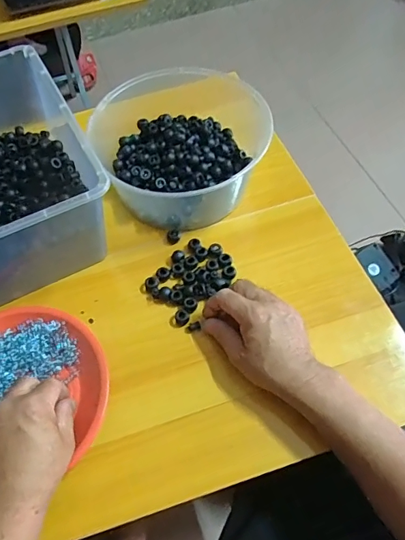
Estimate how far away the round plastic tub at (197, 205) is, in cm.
58.9
